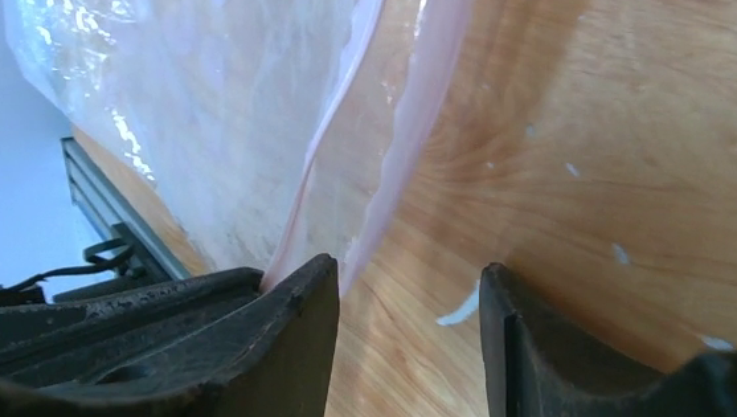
The spot at (385, 379) sits 20.8cm from the camera.
Of the spot at (623, 330) and the spot at (364, 370), the one farther from the camera is the spot at (364, 370).
The spot at (680, 110) sits 9.9cm from the camera.
distance from the spot at (364, 370) to the spot at (623, 330) is roughly 12.0cm
Measured from the camera, the closer of the spot at (389, 232) and the spot at (516, 351) is the spot at (516, 351).
